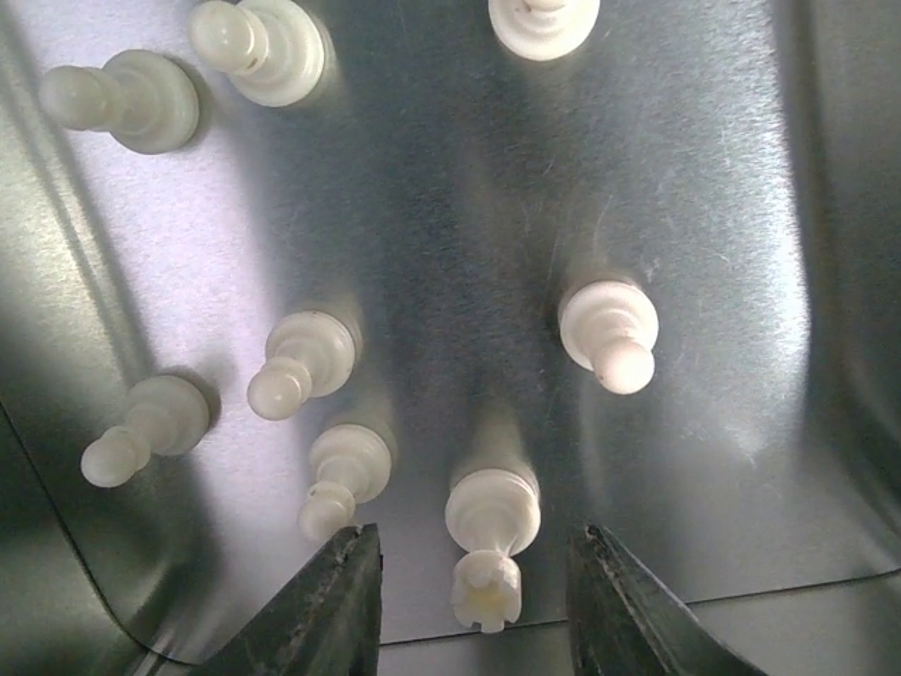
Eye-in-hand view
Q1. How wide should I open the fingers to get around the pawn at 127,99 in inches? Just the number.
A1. 0.9

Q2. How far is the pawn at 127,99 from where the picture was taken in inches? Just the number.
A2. 3.5

